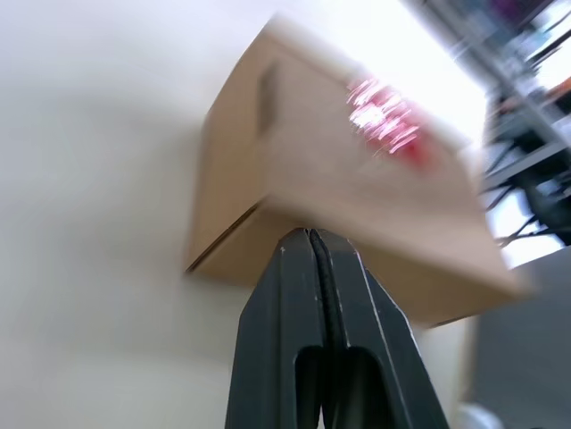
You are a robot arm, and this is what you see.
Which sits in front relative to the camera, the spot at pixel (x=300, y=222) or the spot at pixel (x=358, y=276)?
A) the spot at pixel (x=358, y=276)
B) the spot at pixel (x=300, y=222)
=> A)
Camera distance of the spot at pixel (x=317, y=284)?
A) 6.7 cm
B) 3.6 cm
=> A)
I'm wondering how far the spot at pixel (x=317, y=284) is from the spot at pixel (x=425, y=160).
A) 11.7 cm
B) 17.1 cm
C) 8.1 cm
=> A)
